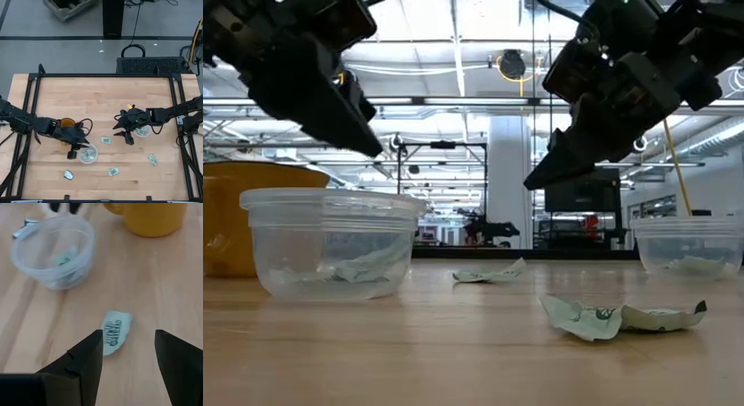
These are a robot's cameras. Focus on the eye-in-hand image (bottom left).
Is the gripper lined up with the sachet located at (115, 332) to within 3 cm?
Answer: no
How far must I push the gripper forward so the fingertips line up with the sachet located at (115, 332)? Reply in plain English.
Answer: Around 8.4 cm forward.
